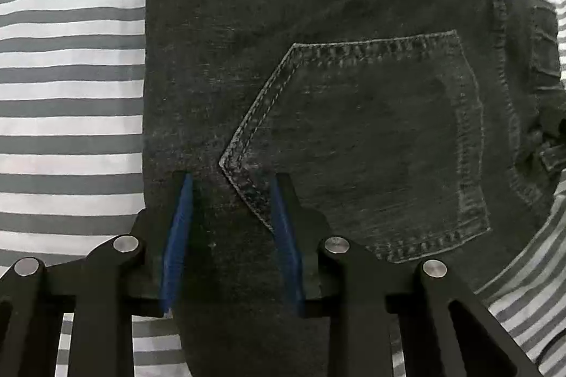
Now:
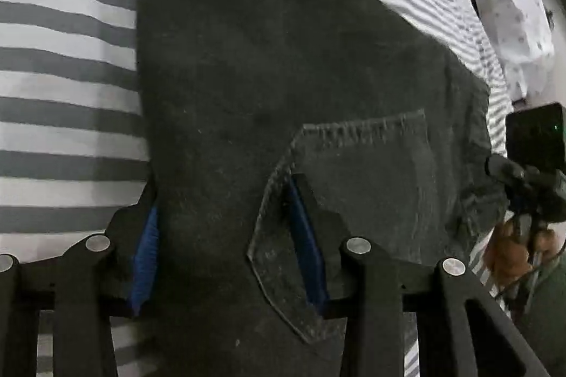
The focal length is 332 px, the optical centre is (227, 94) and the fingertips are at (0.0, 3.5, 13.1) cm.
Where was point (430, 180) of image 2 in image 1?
[473, 104]
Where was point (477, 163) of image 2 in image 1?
[545, 94]
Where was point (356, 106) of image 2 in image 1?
[360, 27]
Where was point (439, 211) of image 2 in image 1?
[496, 143]
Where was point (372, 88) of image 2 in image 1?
[381, 10]
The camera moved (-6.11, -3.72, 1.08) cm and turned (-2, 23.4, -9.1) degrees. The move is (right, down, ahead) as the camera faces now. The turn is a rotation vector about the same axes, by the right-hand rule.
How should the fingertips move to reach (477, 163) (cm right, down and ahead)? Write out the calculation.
Same point in image 1: (545, 94)
Lens distortion: too large to triangulate
Estimated depth ≈ 20.8 cm
Right of the camera ≈ 20.2 cm
Down from the camera ≈ 5.5 cm
Offset = (right, down, depth) − fingertips = (20.2, 5.5, 20.8) − (0.0, 3.5, 13.1) = (20.2, 2.0, 7.7) cm
If I closed now, would that point be between the fingertips? no
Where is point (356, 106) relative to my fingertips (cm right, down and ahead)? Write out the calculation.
Same point in image 1: (360, 27)
Lens distortion: small
With the camera's turn undone = (360, 27) rotated by (2, -23.4, 9.1) degrees = (228, 30)
Shift in x = 228 − 356 = -128 px
Pixels from centre = 228 − 227 = 1 px
Depth = (focal length × move right − pixels from centre × move ahead) ÷ shift = (332 × (-6.11) − 1 × 1.08) ÷ (-128) = (-2028.52 − 1.08) ÷ (-128) = -2029.6 ÷ (-128) = 15.9 cm
Right of the camera ≈ 6.5 cm
Down from the camera ≈ 0.6 cm
Offset = (right, down, depth) − fingertips = (6.5, 0.6, 15.9) − (0.0, 3.5, 13.1) = (6.5, -2.9, 2.8) cm
If I closed now, would that point be between the fingertips? no
